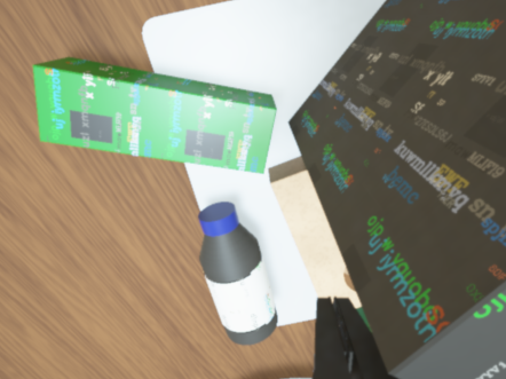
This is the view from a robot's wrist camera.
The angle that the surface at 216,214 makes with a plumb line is 1 deg.
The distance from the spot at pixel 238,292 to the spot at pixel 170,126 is 14.0 cm.
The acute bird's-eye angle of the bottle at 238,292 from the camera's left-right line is 77 deg.
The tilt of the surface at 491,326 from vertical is 90 deg.
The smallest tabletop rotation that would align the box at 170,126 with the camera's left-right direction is 10 deg.
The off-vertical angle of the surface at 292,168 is 1 deg.
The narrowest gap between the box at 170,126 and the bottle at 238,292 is 4.0 cm.
